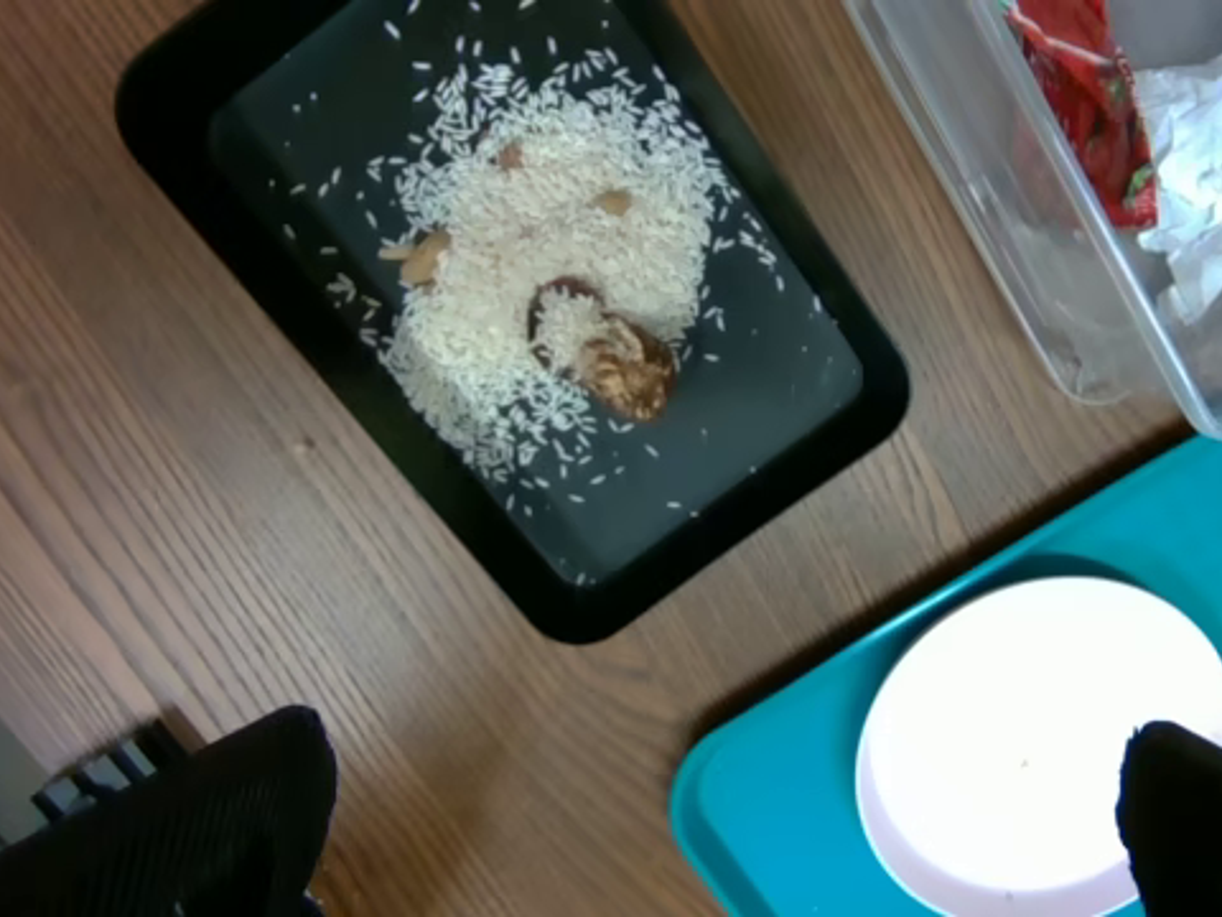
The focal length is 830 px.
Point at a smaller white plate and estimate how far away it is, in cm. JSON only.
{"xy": [1070, 661], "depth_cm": 40.1}
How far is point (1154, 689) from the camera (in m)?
0.407
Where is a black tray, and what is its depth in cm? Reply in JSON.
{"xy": [266, 98], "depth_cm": 32.1}
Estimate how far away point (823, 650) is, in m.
0.394
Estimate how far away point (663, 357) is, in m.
0.348
